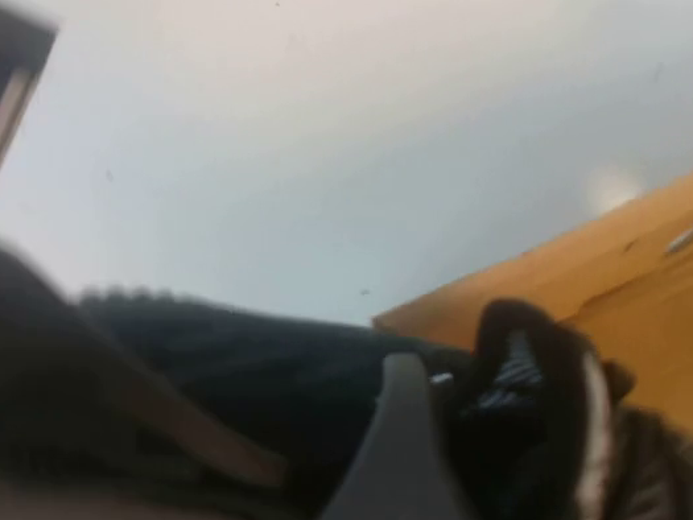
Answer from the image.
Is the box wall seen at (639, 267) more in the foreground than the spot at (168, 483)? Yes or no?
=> No
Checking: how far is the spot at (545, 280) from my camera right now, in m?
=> 0.323 m
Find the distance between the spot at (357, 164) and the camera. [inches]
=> 18.7 in
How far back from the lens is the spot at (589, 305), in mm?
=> 431 mm
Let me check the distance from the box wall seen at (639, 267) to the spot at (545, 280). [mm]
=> 112 mm
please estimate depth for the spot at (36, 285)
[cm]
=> 13.0 cm
